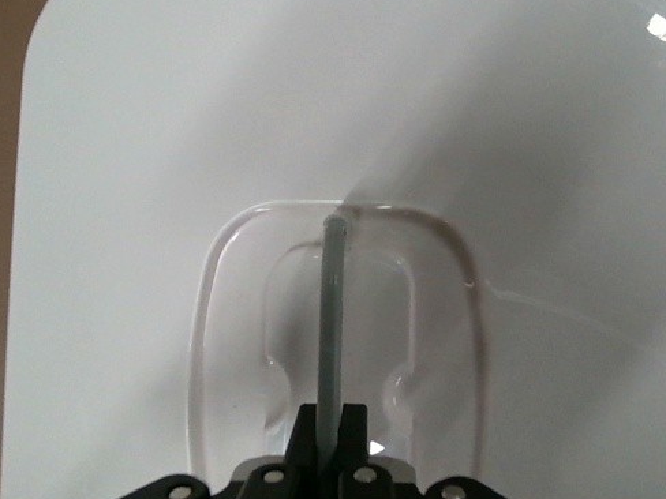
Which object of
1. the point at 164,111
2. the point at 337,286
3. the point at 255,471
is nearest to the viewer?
the point at 255,471

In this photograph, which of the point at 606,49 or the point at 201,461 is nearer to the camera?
the point at 606,49

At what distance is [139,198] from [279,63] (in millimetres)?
65

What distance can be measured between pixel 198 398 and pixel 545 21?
0.172 meters

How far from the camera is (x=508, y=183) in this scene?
174 millimetres

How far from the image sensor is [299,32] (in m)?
0.170

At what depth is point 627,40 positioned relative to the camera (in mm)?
158

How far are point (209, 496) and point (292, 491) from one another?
0.017 metres

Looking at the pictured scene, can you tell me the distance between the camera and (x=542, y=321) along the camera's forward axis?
17.4 centimetres

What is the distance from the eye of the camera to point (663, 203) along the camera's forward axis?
6.31 inches

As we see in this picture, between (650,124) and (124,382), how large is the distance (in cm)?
19.2

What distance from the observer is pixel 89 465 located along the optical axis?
17.6 cm

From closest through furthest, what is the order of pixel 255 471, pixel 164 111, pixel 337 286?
pixel 255 471 → pixel 337 286 → pixel 164 111

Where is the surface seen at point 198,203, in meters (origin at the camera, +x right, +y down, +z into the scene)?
(-0.047, -0.016, 0.187)

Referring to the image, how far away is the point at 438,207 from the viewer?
0.596 ft

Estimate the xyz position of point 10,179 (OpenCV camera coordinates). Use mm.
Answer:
(-318, -70, 536)

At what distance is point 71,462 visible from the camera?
0.175 m

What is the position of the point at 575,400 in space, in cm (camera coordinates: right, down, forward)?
(8.0, 5.0, 17.0)

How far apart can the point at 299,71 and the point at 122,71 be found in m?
0.057

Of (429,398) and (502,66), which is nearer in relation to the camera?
(502,66)

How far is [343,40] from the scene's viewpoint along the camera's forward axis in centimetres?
17.0

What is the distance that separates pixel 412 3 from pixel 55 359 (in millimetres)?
162

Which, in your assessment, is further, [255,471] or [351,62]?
[351,62]
